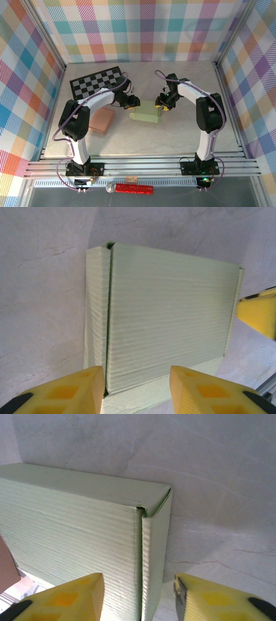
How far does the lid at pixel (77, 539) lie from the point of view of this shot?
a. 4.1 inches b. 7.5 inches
a
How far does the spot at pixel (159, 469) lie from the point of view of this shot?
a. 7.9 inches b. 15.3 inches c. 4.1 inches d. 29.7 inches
c
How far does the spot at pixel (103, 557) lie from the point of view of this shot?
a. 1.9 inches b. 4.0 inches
b
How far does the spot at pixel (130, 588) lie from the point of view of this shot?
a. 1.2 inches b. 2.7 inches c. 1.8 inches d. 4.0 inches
d
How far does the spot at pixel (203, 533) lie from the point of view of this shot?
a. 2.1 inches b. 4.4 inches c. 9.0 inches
b
